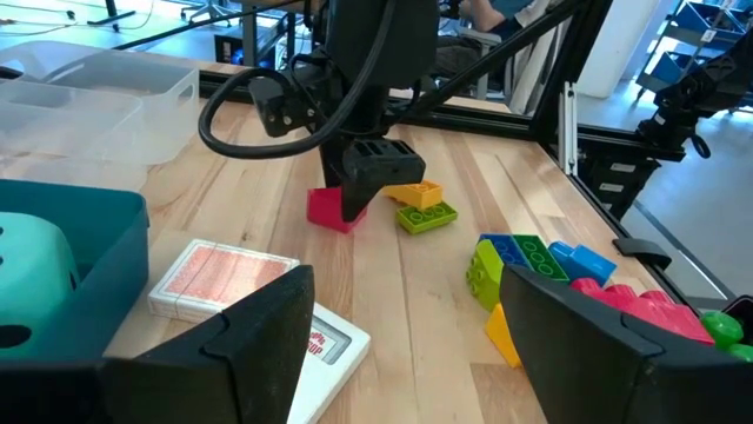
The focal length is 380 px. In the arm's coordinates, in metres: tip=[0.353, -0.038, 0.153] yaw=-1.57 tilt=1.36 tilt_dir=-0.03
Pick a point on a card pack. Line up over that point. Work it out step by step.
Card pack: at (225, 280)
Going straight down, the gripper lands: below the picture
Offset right in the picture: about -0.108 m
Offset up in the picture: about 0.132 m
Picture right, in the arm's axes = (cos(yaw), sin(yaw)) = (cos(-1.57), sin(-1.57)) = (0.001, -1.000)
Picture up, in the arm's axes = (-sin(yaw), cos(yaw)) = (1.000, 0.001)
Move = offset right * picture right + offset up * picture up = -0.108 * (0.001, -1.000) + 0.132 * (1.000, 0.001) = (0.132, 0.108) m
Goal = tip + move = (0.353, -0.038) + (0.132, 0.108) = (0.485, 0.070) m
Distance to move = sqrt(0.132^2 + 0.108^2) = 0.171 m
Lined up already (within 0.02 m)? 0.171 >= 0.02, so no
